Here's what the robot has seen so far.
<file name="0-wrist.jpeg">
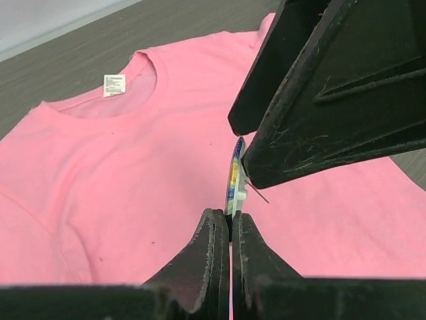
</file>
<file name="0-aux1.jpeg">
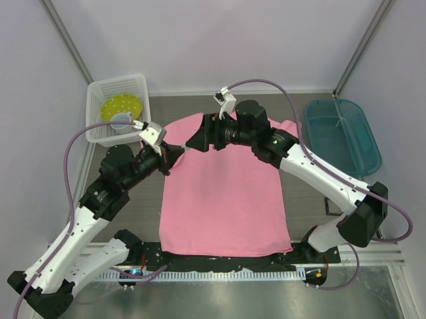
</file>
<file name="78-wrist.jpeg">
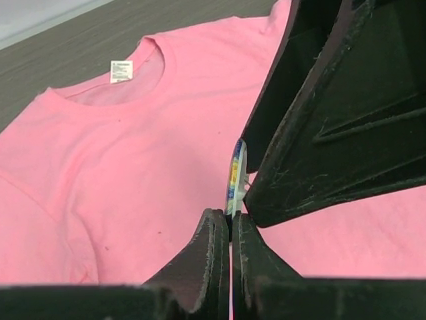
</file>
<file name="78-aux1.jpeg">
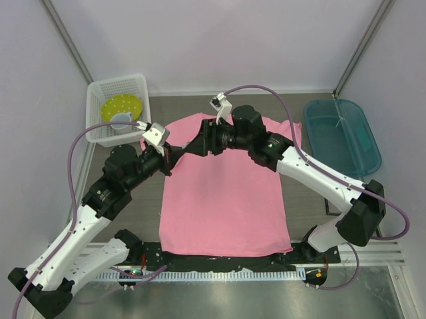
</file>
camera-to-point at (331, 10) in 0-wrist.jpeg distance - 118 millimeters
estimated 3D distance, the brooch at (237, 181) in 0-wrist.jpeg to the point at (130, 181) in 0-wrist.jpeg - 383 millimeters
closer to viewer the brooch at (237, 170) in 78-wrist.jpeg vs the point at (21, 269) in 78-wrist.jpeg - The brooch at (237, 170) in 78-wrist.jpeg
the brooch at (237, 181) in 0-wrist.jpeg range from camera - 139 millimeters
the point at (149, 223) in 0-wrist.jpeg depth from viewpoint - 474 millimeters
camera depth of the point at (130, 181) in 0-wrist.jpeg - 504 millimeters
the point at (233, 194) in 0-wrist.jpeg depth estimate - 137 millimeters
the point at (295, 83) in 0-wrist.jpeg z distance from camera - 123 millimeters
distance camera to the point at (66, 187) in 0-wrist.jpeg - 494 millimeters
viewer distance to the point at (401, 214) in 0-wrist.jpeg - 494 millimeters
